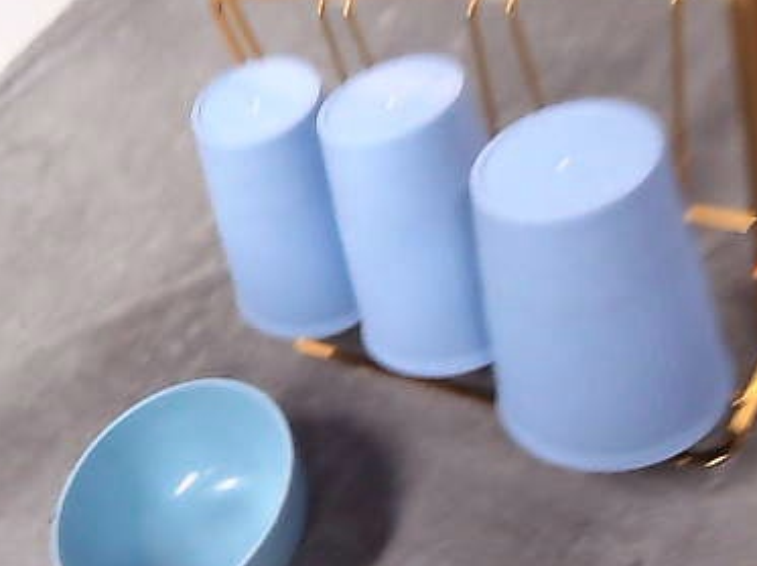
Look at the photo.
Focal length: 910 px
In this photo, of the bowl at (181,506) and the cup at (613,368), the more distant one is the bowl.
From one end to the other, the cup at (613,368) is roughly 12.5cm.
